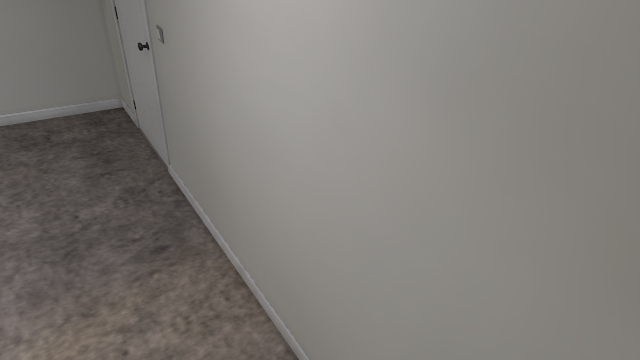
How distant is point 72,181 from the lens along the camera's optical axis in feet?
8.625

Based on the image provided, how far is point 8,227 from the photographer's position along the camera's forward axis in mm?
2213

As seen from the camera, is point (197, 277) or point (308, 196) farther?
point (197, 277)

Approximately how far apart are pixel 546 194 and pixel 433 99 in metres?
0.295

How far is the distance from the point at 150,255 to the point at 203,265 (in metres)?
0.351

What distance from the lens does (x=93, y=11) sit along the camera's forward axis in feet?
9.906

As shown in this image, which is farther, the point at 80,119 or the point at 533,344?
the point at 80,119

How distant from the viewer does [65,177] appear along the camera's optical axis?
2.652 meters

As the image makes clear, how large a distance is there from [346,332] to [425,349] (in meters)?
0.415

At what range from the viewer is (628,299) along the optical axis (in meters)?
0.582

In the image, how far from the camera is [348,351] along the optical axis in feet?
4.600

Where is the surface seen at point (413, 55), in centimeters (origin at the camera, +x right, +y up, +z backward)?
(21.1, 28.1, -76.4)

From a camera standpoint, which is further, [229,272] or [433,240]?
[229,272]

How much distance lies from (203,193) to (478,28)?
2.052m

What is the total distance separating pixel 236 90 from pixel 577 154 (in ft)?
4.154

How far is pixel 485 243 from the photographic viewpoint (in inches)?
30.04

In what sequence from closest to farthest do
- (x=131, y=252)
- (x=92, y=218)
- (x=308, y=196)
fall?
1. (x=308, y=196)
2. (x=131, y=252)
3. (x=92, y=218)

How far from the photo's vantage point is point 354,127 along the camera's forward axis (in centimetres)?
98.1

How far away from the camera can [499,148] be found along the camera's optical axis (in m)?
0.676

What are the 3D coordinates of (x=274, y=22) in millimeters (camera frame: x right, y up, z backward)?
(-152, 525, -1129)

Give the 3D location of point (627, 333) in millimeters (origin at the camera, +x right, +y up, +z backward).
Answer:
(543, -271, -598)

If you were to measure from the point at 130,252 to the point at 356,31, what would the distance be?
6.756ft

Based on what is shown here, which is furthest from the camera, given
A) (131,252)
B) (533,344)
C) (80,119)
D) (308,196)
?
(80,119)
